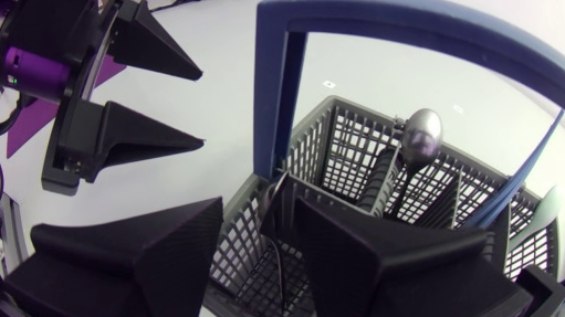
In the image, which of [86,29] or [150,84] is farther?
[150,84]

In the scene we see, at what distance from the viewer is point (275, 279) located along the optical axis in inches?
7.57

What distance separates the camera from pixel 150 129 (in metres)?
0.124

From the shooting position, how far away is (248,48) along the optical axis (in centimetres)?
45.9

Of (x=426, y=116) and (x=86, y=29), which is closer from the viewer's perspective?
(x=86, y=29)

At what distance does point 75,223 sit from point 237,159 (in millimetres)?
222

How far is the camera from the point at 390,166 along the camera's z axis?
14.6cm

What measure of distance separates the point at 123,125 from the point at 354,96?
32.4 cm

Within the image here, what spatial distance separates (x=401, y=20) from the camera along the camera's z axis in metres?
0.043

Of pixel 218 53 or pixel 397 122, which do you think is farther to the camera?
pixel 218 53

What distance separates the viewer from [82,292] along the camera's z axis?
3.9 centimetres

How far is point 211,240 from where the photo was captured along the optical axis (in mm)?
111

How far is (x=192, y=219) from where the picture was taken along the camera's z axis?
0.284ft

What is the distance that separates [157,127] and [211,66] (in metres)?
0.328

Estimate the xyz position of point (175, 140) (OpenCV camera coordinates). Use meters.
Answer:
(-0.063, -0.010, 0.138)

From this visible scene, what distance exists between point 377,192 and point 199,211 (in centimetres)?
10.4

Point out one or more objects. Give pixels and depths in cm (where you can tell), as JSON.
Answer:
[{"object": "basket", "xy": [362, 161]}, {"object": "thin cutlery handle", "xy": [280, 264]}, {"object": "spoon", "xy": [424, 133], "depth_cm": 14.1}]

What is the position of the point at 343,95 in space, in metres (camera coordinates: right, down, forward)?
(0.092, -0.093, 0.362)
